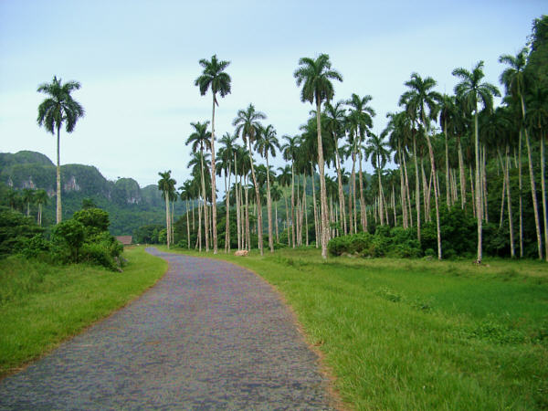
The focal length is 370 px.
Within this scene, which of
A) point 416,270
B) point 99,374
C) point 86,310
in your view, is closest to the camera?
point 99,374

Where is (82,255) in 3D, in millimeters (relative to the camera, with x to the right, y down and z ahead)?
(-10496, 2730, 20406)

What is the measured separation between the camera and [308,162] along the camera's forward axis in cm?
5025

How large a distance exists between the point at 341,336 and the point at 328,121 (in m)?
37.8

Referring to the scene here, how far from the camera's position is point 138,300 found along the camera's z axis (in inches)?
433

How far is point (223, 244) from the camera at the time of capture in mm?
76000

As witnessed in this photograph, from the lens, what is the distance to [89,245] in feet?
69.8

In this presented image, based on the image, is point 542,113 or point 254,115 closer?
point 542,113

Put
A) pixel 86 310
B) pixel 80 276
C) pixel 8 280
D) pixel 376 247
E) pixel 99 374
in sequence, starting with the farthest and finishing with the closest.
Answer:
1. pixel 376 247
2. pixel 80 276
3. pixel 8 280
4. pixel 86 310
5. pixel 99 374

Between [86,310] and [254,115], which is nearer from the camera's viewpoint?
[86,310]

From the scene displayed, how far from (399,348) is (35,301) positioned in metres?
9.63

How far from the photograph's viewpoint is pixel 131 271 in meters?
20.2

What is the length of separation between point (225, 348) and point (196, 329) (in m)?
1.56

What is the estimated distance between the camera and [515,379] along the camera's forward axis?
16.4ft

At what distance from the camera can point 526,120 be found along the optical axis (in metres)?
34.0

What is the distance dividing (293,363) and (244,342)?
1.32 metres

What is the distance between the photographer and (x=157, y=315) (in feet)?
29.1

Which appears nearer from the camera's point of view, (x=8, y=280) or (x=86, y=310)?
(x=86, y=310)

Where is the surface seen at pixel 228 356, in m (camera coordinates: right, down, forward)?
(-0.69, 2.29, 5.64)

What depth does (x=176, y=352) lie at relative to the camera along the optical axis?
5.93 m

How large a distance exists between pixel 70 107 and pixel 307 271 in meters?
26.6

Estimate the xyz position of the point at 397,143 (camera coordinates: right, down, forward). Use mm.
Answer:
(16196, -8068, 48688)

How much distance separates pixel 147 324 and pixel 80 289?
19.3 feet
